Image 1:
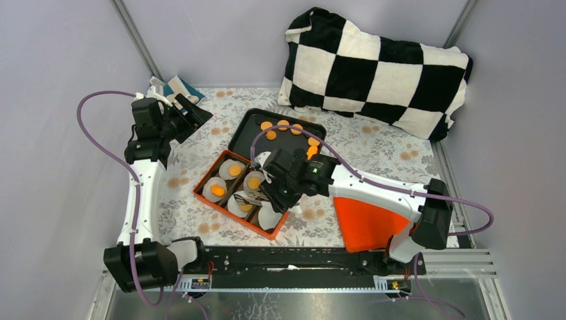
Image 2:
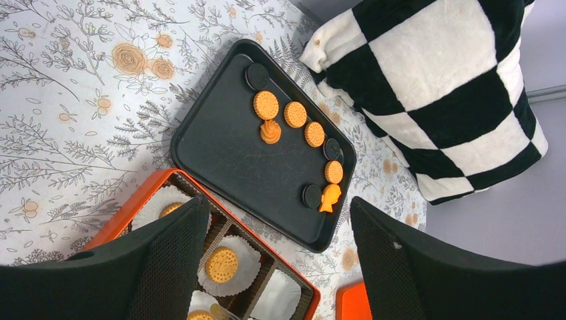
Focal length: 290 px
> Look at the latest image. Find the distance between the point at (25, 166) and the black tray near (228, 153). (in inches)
about 9.1 inches
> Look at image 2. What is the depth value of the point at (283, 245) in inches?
about 19.5 inches
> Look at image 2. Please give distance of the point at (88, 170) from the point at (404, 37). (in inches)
about 18.9 inches
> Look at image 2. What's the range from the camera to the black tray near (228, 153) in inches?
about 17.2 inches
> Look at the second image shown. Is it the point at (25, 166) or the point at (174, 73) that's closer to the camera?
the point at (25, 166)
